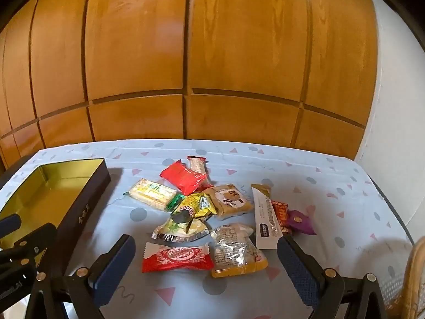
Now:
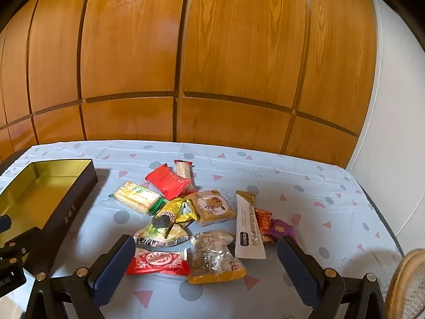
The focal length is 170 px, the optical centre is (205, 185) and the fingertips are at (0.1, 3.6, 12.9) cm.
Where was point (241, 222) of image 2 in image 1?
[259, 214]
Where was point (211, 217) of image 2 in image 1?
[230, 210]
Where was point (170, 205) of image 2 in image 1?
[188, 200]
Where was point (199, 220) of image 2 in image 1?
[218, 213]
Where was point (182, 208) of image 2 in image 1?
[201, 203]
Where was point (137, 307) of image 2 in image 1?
[159, 305]
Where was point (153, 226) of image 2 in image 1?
[173, 221]
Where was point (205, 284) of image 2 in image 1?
[229, 277]
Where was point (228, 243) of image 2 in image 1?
[249, 234]
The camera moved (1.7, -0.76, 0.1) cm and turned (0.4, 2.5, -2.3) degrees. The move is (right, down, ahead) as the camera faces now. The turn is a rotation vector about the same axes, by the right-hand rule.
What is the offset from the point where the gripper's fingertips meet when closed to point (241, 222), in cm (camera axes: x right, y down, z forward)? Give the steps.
Match in image 1: (259, 214)
Lens distortion: small
Without the rotation = (259, 214) rotated by (-0.4, -2.5, 2.3) degrees = (250, 217)
Shift in x = 250 - 241 = 9 px, too small to triangulate
Depth by eye ≈ 27.9 cm
Right of the camera ≈ 6.0 cm
Down from the camera ≈ 6.2 cm
Offset = (right, down, depth) - fingertips = (6.0, 6.2, 27.9) - (0.1, 3.6, 12.9) = (5.9, 2.6, 15.0) cm
Between the fingers? no
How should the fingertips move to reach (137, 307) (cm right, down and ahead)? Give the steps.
Match in image 1: (159, 305)
Lens distortion: too large to triangulate
Depth by eye ≈ 16.0 cm
Right of the camera ≈ -8.6 cm
Down from the camera ≈ 15.2 cm
Offset = (right, down, depth) - fingertips = (-8.6, 15.2, 16.0) - (0.1, 3.6, 12.9) = (-8.7, 11.6, 3.1) cm
Between the fingers? no
